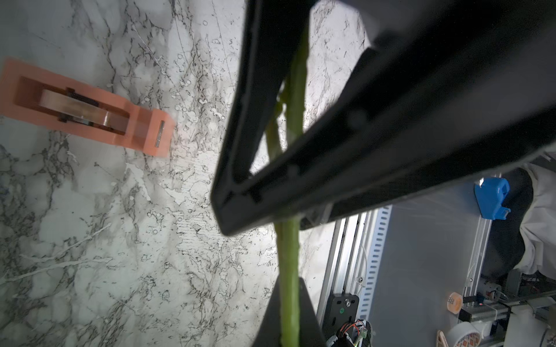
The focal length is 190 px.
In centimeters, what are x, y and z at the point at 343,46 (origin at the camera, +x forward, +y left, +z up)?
(33.3, -10.0, 21.0)

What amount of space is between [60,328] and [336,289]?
0.383 meters

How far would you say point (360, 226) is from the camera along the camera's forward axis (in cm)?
38.3

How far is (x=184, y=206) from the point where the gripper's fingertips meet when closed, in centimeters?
20.8

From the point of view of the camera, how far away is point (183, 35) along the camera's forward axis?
239 millimetres

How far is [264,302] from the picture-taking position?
31.4cm

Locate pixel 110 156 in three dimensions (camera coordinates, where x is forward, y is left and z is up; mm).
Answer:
(221, 198, 23)

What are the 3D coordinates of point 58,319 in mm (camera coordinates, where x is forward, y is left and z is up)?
(214, 250, -147)

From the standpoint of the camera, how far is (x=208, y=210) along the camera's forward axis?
0.268 m

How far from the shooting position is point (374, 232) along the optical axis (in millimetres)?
398

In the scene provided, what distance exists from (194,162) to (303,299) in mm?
228

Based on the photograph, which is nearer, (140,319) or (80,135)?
(80,135)

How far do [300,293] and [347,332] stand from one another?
0.398 m

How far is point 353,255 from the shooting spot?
38.2cm

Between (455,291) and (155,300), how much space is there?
733 mm

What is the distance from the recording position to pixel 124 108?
179 millimetres

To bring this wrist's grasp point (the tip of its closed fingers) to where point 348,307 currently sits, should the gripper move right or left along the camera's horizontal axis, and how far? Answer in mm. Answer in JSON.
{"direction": "right", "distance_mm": 122}

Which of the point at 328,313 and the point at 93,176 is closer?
the point at 93,176

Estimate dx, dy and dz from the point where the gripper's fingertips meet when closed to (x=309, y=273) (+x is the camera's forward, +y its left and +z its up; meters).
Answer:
(0.248, -0.045, -0.110)

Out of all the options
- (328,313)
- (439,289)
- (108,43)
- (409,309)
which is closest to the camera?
(108,43)

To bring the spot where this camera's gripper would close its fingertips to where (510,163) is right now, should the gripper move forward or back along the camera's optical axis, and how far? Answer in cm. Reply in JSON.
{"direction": "back", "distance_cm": 5.2}

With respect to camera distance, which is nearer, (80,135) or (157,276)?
(80,135)

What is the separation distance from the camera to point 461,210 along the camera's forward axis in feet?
1.735

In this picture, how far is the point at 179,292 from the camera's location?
0.262 m

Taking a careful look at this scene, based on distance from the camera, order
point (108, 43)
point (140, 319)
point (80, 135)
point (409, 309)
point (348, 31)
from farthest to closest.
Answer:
point (409, 309) > point (348, 31) > point (140, 319) > point (108, 43) > point (80, 135)

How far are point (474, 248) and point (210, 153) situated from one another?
2.509 ft
